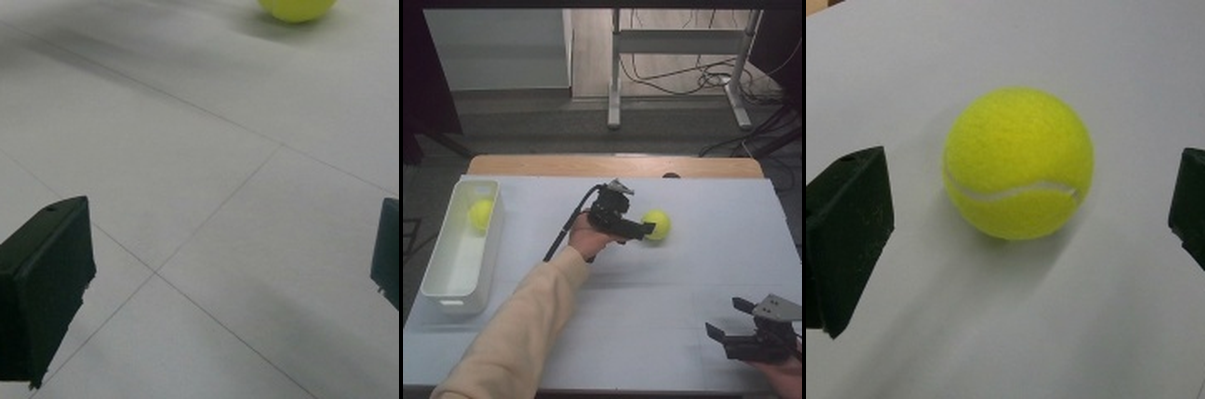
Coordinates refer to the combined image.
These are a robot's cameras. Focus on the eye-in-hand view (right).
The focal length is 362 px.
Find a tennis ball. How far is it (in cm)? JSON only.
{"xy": [1018, 163], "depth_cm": 13.0}
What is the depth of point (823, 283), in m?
0.071
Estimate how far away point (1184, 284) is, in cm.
18.5
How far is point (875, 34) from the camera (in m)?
0.233
